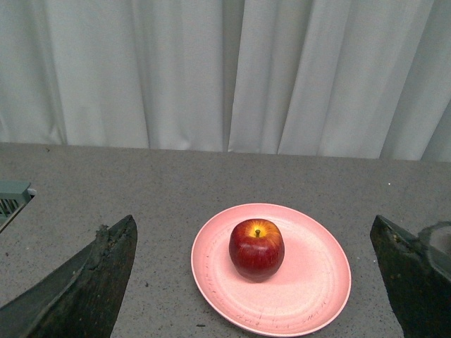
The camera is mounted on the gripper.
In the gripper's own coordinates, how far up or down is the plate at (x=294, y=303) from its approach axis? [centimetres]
down 27.1 cm
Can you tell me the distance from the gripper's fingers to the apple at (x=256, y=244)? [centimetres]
27.6 cm
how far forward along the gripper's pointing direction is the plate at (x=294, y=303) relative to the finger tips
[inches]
6.2 in
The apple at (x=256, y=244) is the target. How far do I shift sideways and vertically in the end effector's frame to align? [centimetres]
right 3.0 cm / down 19.7 cm
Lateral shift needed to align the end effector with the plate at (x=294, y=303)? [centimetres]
right 8.3 cm
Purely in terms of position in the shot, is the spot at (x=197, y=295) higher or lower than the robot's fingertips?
lower
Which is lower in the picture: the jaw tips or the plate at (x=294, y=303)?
the plate at (x=294, y=303)
